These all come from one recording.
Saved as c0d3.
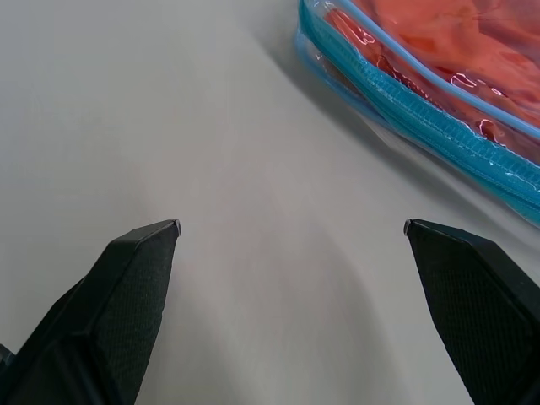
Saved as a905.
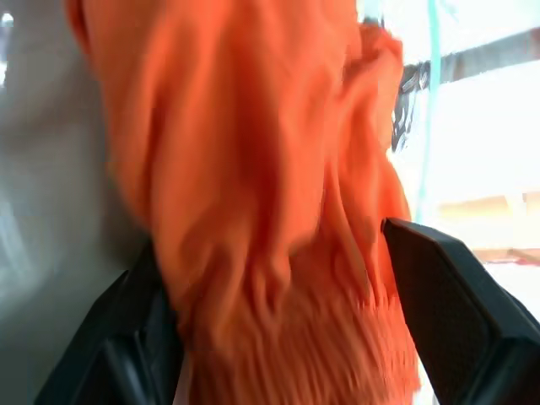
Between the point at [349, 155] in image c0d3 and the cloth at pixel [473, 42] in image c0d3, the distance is 3 inches.
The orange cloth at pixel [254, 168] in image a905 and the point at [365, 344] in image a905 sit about 2 inches from each other.
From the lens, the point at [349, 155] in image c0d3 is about 7 inches away.
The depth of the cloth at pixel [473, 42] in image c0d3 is 6 inches.
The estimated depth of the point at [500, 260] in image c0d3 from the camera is 3 inches.
